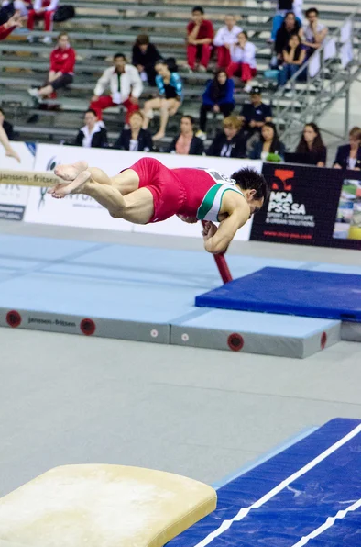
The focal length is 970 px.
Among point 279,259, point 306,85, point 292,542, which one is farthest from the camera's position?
point 306,85

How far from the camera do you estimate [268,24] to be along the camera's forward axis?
52.3 feet

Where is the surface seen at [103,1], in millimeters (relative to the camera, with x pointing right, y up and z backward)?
(-1379, 4837, -17343)

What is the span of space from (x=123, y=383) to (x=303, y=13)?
1076 centimetres

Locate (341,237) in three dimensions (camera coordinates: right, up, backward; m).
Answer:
(1.85, 0.42, -11.23)

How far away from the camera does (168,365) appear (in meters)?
7.15

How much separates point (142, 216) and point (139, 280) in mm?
2983

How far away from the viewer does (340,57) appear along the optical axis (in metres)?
14.4

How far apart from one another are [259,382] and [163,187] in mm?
1567

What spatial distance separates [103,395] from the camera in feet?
21.1

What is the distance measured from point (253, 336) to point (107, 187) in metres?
2.18

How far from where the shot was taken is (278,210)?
445 inches

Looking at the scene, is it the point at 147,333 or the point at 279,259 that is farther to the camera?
the point at 279,259

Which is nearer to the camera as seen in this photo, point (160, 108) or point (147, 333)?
point (147, 333)

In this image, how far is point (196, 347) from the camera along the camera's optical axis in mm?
7586

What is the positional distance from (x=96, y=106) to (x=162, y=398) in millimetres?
9002

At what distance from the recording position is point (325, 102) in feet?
48.5

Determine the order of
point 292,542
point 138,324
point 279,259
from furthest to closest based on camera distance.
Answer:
point 279,259 → point 138,324 → point 292,542

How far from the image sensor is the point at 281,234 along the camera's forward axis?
11.4m

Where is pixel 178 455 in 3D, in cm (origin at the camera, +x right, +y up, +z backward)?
(-1, -100, -537)

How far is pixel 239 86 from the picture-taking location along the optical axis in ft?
48.7

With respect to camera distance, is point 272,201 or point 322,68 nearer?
point 272,201

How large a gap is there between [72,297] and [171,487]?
435 centimetres
